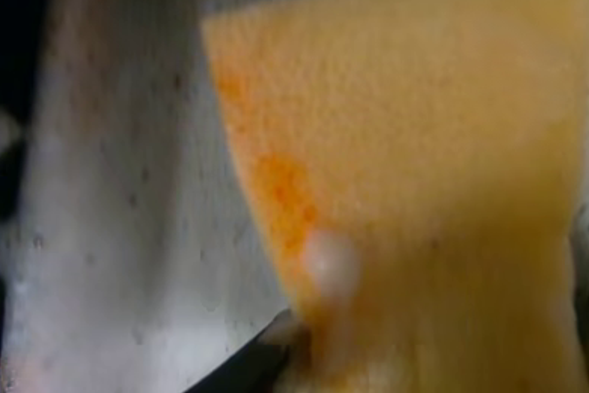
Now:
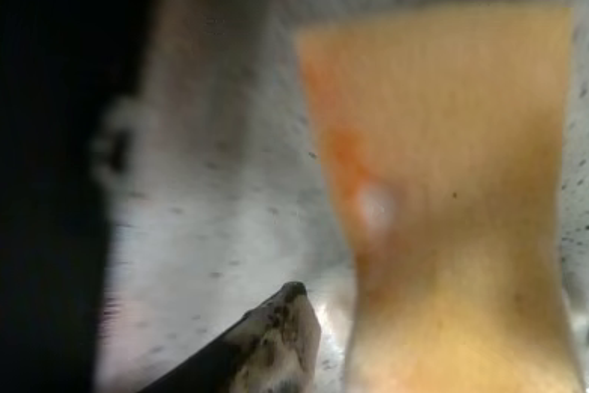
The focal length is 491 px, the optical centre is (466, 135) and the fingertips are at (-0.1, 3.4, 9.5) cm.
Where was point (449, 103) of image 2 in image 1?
[424, 114]
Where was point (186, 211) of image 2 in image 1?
[100, 259]
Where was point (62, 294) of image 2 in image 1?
out of view
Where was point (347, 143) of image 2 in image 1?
[286, 176]
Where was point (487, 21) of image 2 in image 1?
out of view
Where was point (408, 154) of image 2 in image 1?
[372, 187]
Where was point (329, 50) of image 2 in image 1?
[253, 43]
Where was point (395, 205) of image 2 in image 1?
[357, 259]
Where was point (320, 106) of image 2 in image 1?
[244, 124]
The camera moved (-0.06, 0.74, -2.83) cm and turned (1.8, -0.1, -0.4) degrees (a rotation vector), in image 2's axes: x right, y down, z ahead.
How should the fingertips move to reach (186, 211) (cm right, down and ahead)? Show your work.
Match in image 1: (100, 259)
Lens distortion: small
Corrected for the turn = (100, 259) rotated by (-1.8, 0.1, 0.4) degrees = (97, 273)
Shift in x = 97 - 186 = -89 px
Pixels from centre = 97 - 466 = -369 px
Depth = (focal length * move right - pixels from centre * move ahead) / shift = (491 * (-0.06) - (-369) * (-2.83)) / (-89) = (-29.46 - 1044.27) / (-89) = -1073.73 / (-89) = 12.1 cm
Right of the camera = (x - centre x) * depth / focal length = (186 - 466) * 12.1 / 491 = -6.9 cm
Down from the camera = (y - centre y) * depth / focal length = (211 - 135) * 12.1 / 491 = 1.9 cm
Offset = (right, down, depth) - fingertips = (-6.9, 1.9, 12.1) - (-0.1, 3.4, 9.5) = (-6.8, -1.5, 2.6) cm
Between the fingers? no
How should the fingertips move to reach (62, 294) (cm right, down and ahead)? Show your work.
Match in image 1: out of view, so can't triangulate
Depth: about 11.5 cm
Right of the camera: about -9.6 cm
Down from the camera: about 3.8 cm
Offset = (right, down, depth) - fingertips = (-9.6, 3.8, 11.5) - (-0.1, 3.4, 9.5) = (-9.5, 0.4, 2.0) cm
Between the fingers? no
